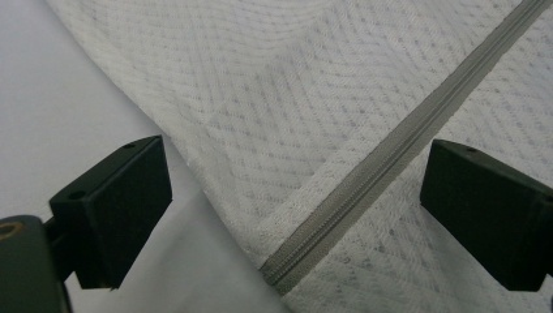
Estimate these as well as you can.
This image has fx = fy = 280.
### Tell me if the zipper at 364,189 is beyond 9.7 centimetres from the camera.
yes

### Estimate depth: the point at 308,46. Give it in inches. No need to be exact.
6 inches

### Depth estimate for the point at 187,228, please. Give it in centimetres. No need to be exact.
12 centimetres

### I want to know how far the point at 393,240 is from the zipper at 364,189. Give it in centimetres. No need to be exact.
2 centimetres

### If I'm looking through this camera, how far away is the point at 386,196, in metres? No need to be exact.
0.12 metres

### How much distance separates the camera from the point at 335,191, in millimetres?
121 millimetres

